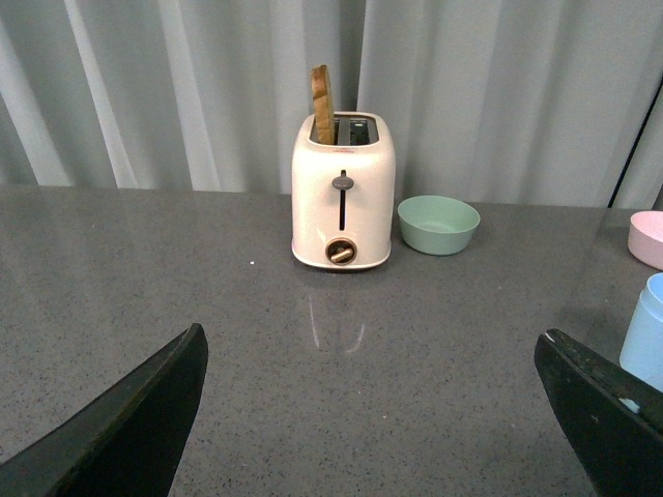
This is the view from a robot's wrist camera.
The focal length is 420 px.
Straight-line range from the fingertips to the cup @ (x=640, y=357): 0.414 meters.
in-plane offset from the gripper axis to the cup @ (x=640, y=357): 0.287 meters right, 0.211 meters down.
